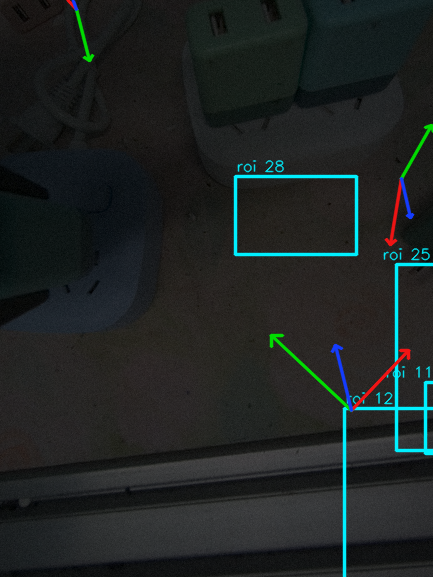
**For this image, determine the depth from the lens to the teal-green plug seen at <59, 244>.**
3.1 inches.

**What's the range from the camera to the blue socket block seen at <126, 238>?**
5.0 inches.

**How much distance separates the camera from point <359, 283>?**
6.0 inches.

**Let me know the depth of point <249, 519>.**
6.0 inches.

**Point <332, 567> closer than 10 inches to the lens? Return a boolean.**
True

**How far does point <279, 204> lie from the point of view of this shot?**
6.2 inches.

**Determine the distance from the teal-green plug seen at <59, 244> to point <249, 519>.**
6.0 inches.

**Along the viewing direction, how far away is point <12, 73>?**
7.3 inches.

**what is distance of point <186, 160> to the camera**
6.5 inches.

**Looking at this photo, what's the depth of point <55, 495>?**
6.6 inches.

